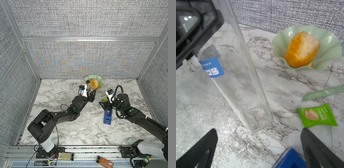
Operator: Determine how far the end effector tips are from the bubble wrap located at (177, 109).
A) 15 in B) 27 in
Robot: A
